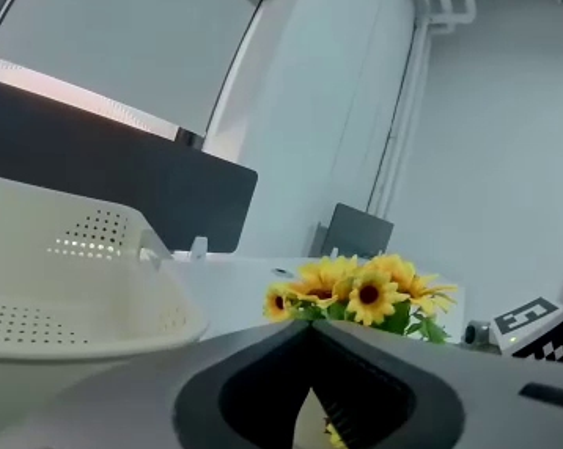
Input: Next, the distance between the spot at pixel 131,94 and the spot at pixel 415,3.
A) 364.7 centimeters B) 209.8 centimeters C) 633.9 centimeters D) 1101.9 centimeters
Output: B)
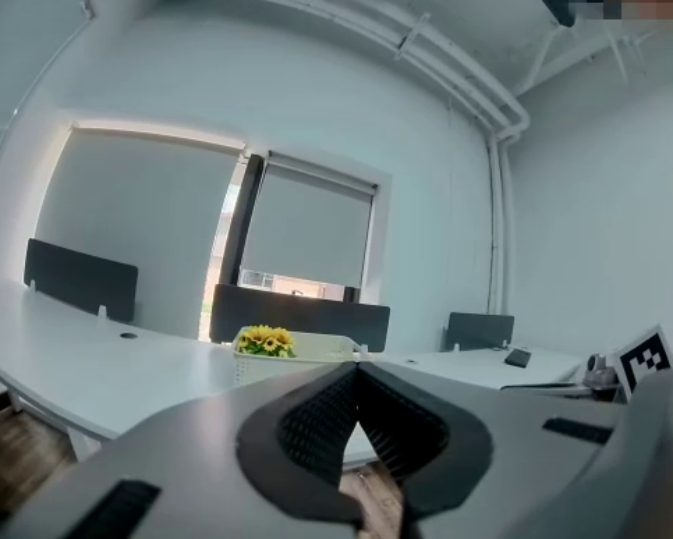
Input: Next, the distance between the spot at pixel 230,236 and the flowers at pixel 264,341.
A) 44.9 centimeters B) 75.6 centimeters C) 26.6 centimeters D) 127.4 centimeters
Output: B)
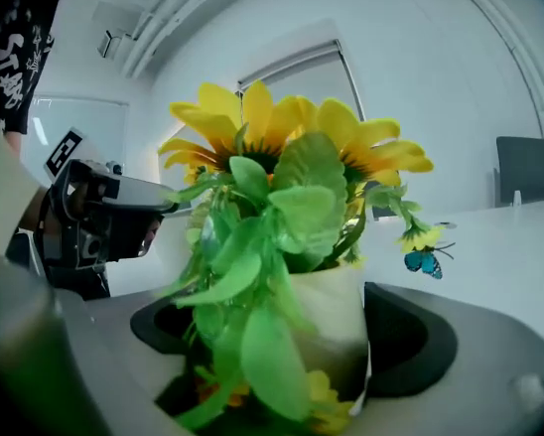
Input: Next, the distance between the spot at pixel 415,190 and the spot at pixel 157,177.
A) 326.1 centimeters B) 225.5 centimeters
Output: B)
